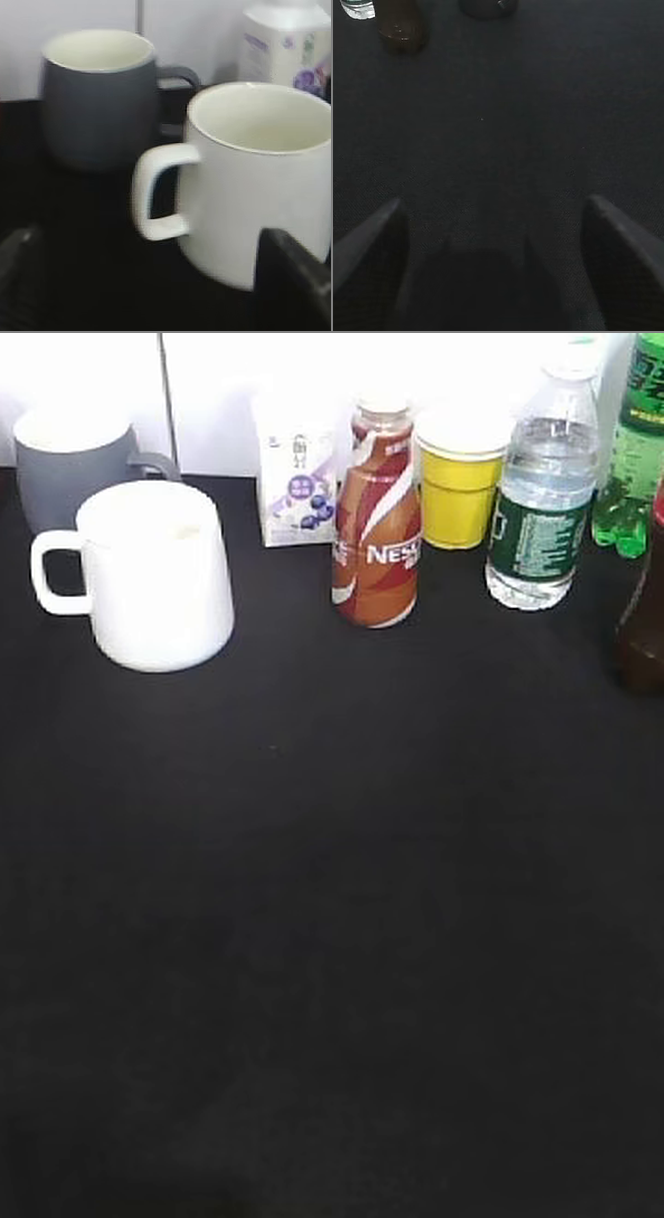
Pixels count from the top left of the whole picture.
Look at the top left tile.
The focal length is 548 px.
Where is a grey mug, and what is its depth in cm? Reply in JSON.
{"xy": [103, 97], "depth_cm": 36.3}
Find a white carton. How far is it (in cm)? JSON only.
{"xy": [286, 32], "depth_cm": 41.0}
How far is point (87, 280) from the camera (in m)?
0.30
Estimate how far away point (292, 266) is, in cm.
9.6
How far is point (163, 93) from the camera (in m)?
0.51
